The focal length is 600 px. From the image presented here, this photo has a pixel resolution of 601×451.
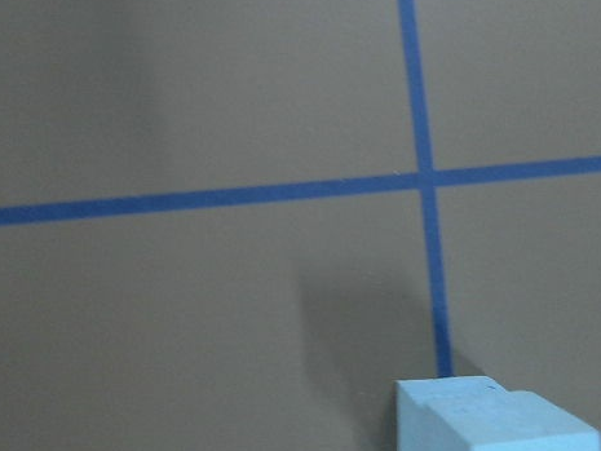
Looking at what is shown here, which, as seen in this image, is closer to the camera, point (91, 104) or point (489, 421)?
point (489, 421)

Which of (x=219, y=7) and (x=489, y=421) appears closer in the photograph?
(x=489, y=421)

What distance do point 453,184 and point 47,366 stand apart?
0.855ft

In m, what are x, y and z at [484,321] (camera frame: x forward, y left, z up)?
(0.372, -0.114, -0.060)

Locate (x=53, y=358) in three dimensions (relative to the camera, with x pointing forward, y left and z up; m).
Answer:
(0.349, 0.141, -0.076)

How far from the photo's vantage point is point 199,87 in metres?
0.346

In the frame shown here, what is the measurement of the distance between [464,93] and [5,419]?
329 millimetres

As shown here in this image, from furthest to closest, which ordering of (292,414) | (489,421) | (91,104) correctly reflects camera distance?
(292,414) → (91,104) → (489,421)

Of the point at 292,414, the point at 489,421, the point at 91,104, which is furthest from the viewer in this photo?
the point at 292,414

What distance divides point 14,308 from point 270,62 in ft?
0.662

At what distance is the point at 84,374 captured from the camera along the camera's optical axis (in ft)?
1.151

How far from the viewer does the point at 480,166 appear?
0.365 metres

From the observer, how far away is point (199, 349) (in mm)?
356

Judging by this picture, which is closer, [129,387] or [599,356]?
[129,387]

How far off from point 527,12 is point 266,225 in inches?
8.13

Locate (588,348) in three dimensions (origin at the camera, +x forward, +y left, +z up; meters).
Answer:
(0.380, -0.184, -0.079)

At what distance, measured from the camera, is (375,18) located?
13.87 inches

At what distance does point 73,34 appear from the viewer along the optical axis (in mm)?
337

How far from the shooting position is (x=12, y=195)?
0.340m

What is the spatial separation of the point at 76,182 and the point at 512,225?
26.1cm

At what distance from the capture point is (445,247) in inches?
14.43

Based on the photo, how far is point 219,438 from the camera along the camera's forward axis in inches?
14.21

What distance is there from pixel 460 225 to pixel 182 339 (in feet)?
0.592
